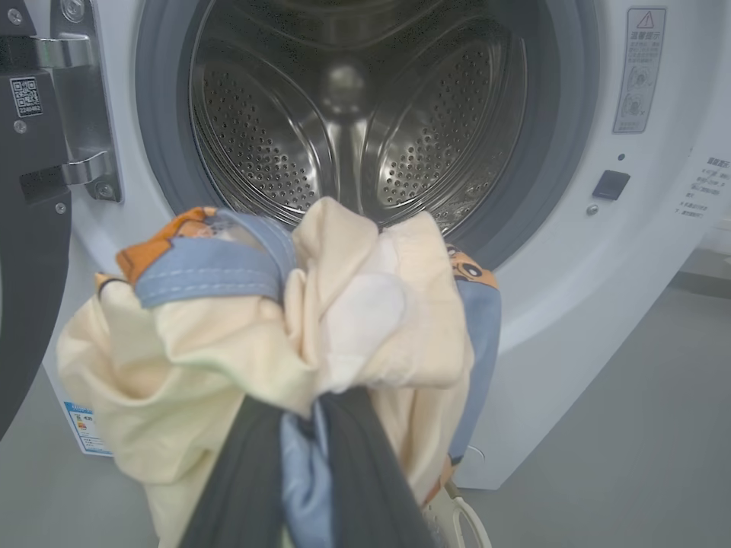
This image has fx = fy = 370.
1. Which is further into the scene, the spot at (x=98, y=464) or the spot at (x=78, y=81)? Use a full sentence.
Given the spot at (x=98, y=464) and the spot at (x=78, y=81), the farther one from the lens is the spot at (x=98, y=464).
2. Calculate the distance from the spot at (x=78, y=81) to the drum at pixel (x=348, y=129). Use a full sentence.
In the real scene, the spot at (x=78, y=81) and the drum at pixel (x=348, y=129) are separated by 40.2cm, point to point.
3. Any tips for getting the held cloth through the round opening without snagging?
Keep the loose, hanging ends gathered up and clear of the door hinge and latch as you push it in.
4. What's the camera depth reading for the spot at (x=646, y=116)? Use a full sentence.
Looking through the camera, the spot at (x=646, y=116) is about 28.2cm away.
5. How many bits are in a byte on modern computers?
Eight bits
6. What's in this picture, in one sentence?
A gripper holds a bunched-up piece of cream and blue fabric in front of an open washing machine.
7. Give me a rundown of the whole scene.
A dark gripper is holding a bundle of cream and blue cloth with cartoon prints in front of an open front-loading washing machine. The machine has a white body, a grey rubber seal and a shiny metal interior, with its dark door swung open to the left. The floor around it is plain grey.
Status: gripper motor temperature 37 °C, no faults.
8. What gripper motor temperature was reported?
The gripper motor was reported at 37 °C.
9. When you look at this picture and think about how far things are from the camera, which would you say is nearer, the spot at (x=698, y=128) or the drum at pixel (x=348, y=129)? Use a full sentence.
Between the spot at (x=698, y=128) and the drum at pixel (x=348, y=129), the one more in the foreground is the spot at (x=698, y=128).
